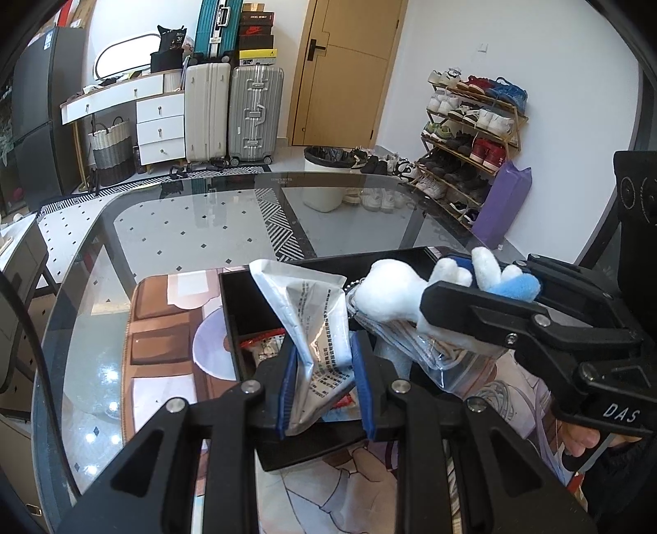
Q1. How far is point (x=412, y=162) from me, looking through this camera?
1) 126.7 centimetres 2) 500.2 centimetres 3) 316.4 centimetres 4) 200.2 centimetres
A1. 4) 200.2 centimetres

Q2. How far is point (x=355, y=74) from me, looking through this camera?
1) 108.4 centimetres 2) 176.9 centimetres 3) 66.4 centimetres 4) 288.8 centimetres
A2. 2) 176.9 centimetres

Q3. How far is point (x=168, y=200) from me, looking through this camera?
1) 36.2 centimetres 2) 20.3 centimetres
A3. 1) 36.2 centimetres

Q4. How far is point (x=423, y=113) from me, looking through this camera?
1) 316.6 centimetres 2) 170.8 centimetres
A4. 2) 170.8 centimetres

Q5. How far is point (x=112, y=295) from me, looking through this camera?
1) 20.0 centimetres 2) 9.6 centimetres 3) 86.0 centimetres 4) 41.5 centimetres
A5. 1) 20.0 centimetres

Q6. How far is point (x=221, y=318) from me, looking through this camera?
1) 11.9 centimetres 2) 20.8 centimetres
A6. 2) 20.8 centimetres

